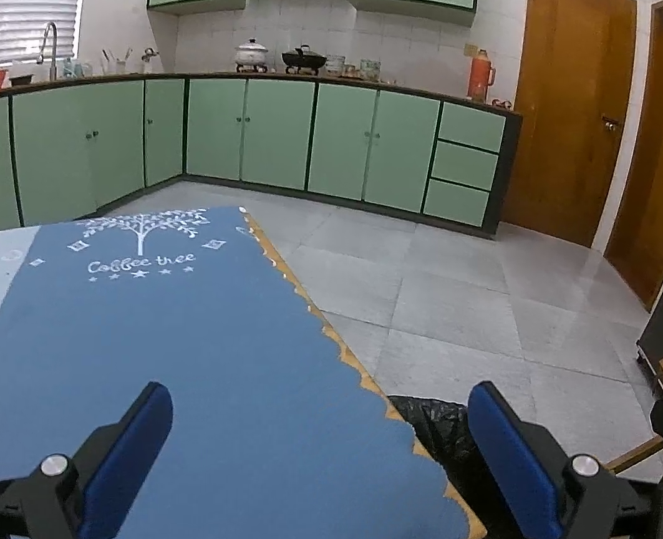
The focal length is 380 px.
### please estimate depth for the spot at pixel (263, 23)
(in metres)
Maybe 2.531 m.

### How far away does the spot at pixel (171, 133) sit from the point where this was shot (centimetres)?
Around 236.4 cm.

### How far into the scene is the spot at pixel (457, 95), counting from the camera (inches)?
Close to 95.2 in.

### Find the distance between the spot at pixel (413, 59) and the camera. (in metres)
Roughly 2.394 m.

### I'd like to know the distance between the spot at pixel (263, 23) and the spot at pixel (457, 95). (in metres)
They're about 1.580 m apart.

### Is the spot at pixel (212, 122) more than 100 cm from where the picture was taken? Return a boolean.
true

